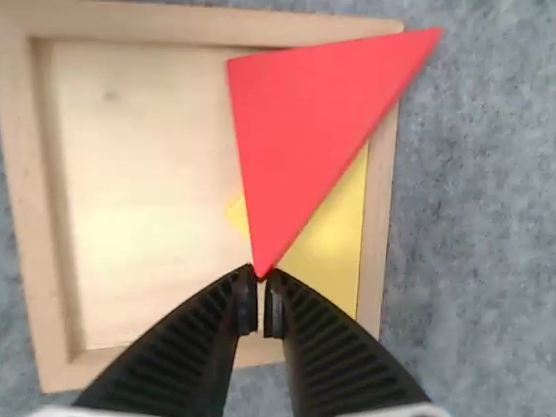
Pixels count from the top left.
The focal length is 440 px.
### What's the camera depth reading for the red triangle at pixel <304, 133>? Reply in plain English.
The camera is 14.8cm from the red triangle at pixel <304, 133>.

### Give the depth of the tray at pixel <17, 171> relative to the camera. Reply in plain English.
The depth is 13.8cm.

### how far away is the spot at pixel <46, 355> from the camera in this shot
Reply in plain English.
Looks like 15.7cm.

